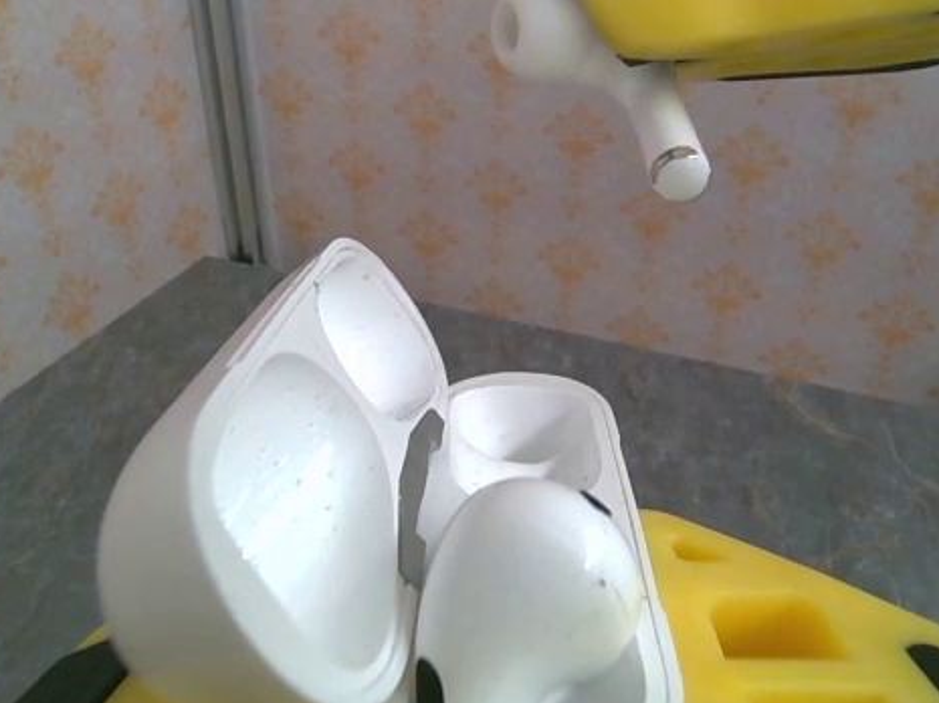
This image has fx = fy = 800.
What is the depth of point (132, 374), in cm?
61.7
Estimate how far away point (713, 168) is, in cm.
64.9
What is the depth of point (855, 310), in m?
0.67
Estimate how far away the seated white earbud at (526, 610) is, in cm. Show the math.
Physical size ≈ 1.6 cm
Edge pixels: (421, 610), (643, 610)
Size in pixels = 643 − 421 = 222 px
Distance from the camera = focal length × physical size / size in pixels = 800 × 1.6 / 222 = 5.8 cm
